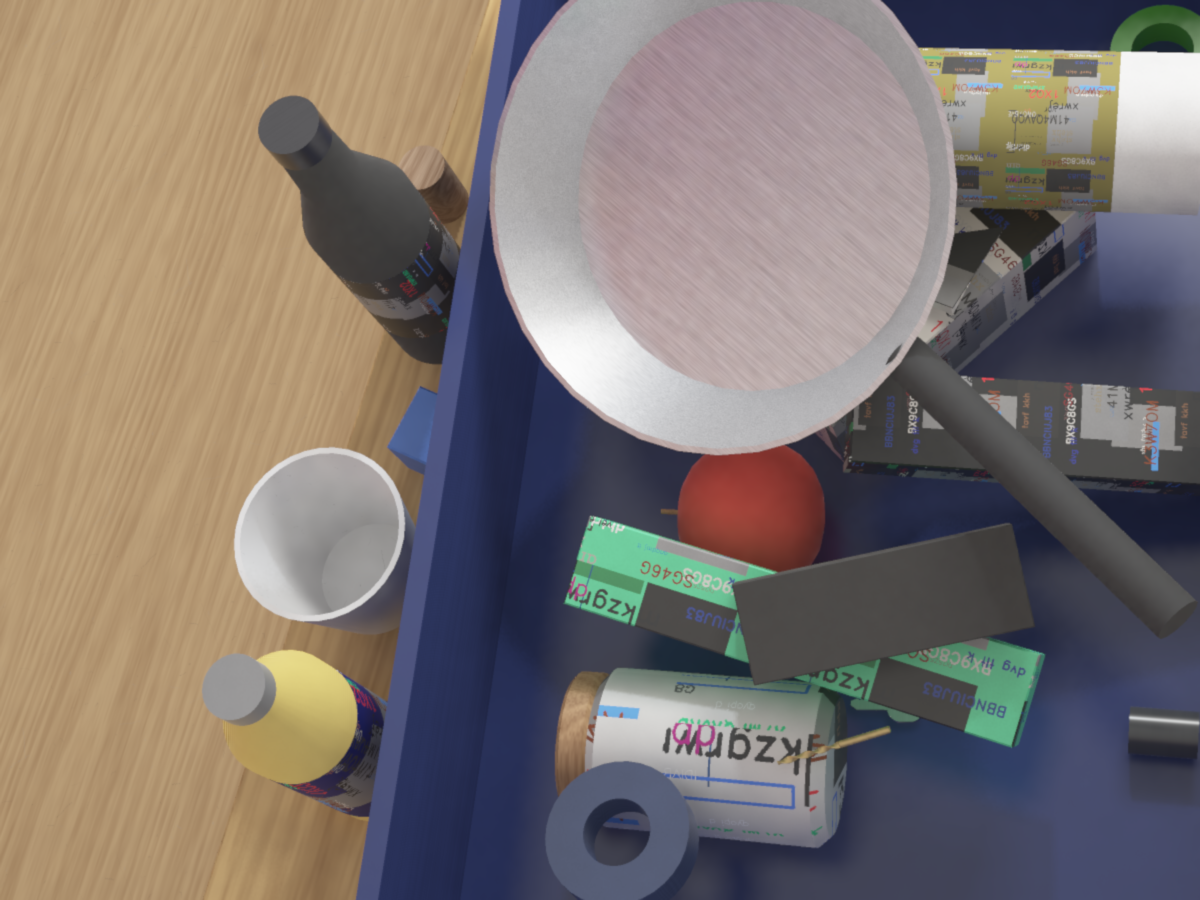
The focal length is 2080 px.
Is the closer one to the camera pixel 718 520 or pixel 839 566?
pixel 839 566

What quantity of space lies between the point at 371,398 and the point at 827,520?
269 millimetres

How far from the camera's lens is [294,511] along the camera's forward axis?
1099mm

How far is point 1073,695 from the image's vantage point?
101.7 centimetres

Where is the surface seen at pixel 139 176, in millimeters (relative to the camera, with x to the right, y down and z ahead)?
(-521, -309, 2358)

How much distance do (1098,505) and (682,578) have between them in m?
0.223

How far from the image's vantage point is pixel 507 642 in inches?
43.17

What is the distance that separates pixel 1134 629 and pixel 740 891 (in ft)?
0.761

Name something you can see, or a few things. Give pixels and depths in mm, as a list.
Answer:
- bottle (368, 227): 1019 mm

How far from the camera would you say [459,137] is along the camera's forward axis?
3.960 feet

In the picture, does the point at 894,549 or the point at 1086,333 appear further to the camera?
the point at 1086,333

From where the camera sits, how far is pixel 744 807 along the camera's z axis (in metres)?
0.971

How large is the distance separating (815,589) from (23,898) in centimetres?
141.2

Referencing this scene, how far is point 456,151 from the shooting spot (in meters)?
1.204

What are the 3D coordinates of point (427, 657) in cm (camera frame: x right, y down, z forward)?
(-8.2, 9.9, 99.5)

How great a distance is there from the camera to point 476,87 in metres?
1.215

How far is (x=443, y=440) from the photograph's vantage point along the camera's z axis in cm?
101.3
